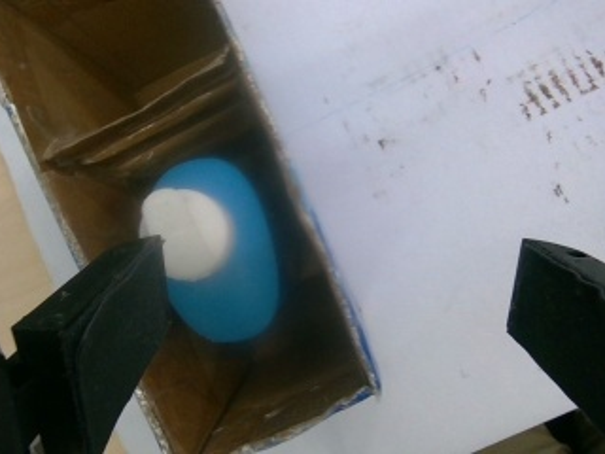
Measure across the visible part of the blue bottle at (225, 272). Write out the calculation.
Actual size: about 8.2 cm
Endpoints: (181, 163), (251, 336)
Apparent size = sqrt((251 - 181)^2 + (336 - 163)^2) = 187 px
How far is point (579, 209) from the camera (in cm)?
32.5
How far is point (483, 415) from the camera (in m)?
0.329
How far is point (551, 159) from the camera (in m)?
0.326
